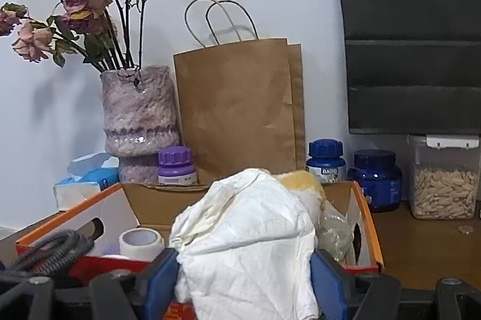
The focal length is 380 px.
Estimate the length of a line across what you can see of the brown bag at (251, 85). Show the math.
Real span ≈ 21.3 cm
Opposite edges: (177, 93), (302, 80)
Apparent span = √((302 - 177)² + (93 - 80)²) = 126 px
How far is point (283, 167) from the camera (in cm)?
57.6
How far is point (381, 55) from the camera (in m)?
0.46
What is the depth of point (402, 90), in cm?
45.7
